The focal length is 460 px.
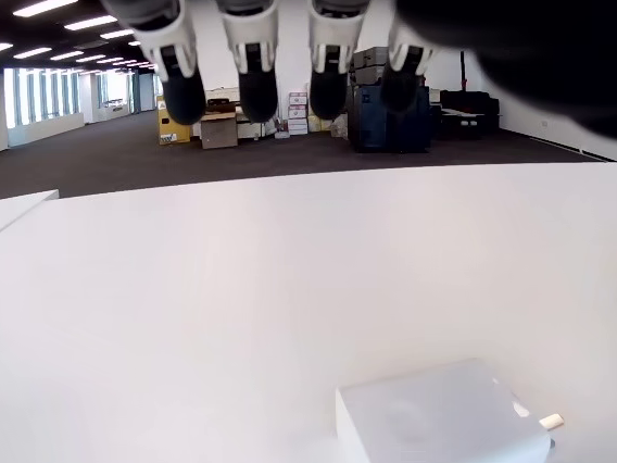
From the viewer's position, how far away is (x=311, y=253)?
36.1 cm

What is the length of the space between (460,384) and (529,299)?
142mm

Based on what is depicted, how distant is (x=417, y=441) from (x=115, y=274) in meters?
0.281

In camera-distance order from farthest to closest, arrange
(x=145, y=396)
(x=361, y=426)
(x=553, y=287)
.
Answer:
(x=553, y=287), (x=145, y=396), (x=361, y=426)

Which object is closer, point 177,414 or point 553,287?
point 177,414

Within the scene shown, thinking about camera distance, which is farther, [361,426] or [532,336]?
[532,336]

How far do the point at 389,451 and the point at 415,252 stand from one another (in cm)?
24.2

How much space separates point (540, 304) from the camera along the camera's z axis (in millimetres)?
255

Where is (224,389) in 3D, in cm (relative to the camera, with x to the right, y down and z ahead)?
(-4.0, 7.3, 20.1)

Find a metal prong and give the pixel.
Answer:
(550,421)

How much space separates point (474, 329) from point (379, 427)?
0.125 metres

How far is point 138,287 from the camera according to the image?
31.1 cm

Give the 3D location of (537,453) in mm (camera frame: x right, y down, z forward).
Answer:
(74, 71, 117)

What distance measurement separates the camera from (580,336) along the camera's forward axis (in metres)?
0.215

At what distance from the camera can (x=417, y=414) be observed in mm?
139

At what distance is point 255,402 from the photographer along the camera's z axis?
19.1cm

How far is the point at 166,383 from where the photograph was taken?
8.08 inches

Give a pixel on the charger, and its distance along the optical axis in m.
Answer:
[443, 432], 0.129 m

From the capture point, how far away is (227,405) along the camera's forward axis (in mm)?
189
